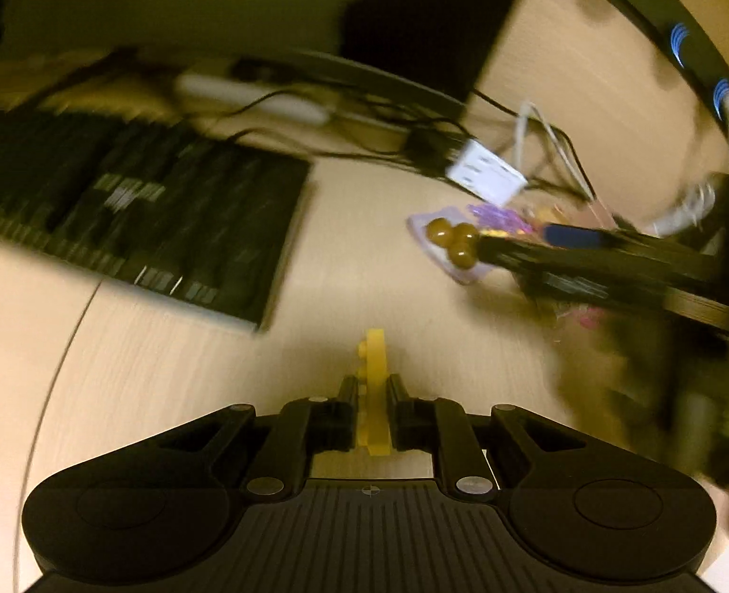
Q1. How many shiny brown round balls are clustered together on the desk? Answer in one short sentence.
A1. There are three shiny brown round balls.

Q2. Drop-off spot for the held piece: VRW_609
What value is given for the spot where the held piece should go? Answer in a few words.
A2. VRW_609

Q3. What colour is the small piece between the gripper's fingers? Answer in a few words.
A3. Yellow.

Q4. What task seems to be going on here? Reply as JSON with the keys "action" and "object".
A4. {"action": "gripping or moving a small piece above a desk", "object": "small studded brick"}

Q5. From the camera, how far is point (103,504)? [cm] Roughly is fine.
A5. 4 cm

